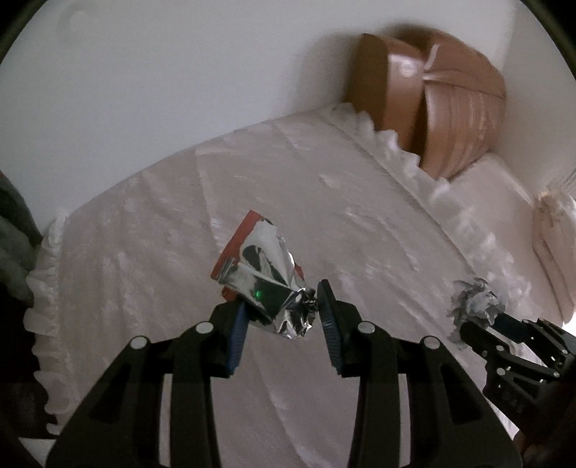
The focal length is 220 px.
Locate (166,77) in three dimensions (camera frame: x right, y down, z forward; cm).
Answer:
(-17.4, -23.2, 23.2)

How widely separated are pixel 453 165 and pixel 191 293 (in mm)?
880

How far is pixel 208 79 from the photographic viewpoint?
27.1 centimetres

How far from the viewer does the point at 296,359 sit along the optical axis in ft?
0.616

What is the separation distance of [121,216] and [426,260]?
0.433 metres

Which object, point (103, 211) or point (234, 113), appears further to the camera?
point (234, 113)

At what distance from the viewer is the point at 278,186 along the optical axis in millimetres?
301

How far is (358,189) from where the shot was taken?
29.9 cm

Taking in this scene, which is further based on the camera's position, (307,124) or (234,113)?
(307,124)

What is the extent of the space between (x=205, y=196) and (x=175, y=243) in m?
0.078

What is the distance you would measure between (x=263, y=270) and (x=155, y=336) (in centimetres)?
18.7

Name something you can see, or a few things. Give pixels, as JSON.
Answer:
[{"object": "white lace bedspread", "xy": [359, 216]}]

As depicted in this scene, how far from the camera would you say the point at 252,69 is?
29.0cm

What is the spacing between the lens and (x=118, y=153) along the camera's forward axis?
10.82 inches

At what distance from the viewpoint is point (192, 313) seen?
210 mm

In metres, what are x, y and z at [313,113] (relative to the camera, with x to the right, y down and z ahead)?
(0.059, -0.249, 0.408)

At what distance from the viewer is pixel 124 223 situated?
10.51 inches

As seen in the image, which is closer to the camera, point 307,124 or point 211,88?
point 211,88
